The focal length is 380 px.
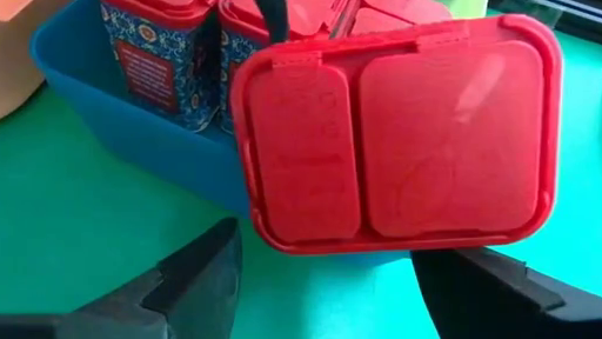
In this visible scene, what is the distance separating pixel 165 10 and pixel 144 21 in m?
0.011

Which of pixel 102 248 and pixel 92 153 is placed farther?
pixel 92 153

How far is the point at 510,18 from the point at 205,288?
2.96 inches

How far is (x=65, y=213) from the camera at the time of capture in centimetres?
17.9

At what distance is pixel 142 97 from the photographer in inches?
7.58

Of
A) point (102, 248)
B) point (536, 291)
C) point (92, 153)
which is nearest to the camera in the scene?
point (536, 291)

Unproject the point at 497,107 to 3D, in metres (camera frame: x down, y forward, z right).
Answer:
(-0.012, 0.072, 0.037)

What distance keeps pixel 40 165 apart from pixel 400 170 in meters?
0.188

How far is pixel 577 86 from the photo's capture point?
306 millimetres

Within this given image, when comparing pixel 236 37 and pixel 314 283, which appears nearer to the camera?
pixel 236 37

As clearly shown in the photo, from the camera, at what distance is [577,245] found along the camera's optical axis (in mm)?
230

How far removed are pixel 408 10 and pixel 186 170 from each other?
0.120m

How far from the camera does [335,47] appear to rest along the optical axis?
7.4 cm

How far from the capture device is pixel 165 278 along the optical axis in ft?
0.222

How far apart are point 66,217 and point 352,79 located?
166 millimetres

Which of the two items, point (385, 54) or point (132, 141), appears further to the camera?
point (132, 141)

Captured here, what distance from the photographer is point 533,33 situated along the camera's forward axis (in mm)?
69

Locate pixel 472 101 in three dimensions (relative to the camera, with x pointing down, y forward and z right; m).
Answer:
(-0.013, 0.072, 0.032)

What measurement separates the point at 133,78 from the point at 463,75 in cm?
16.0

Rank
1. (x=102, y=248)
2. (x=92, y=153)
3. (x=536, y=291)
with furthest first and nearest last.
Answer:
(x=92, y=153) > (x=102, y=248) > (x=536, y=291)

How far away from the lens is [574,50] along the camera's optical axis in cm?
32.9

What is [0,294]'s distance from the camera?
0.158 metres

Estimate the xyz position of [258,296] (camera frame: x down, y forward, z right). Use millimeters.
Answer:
(60, 179, -20)
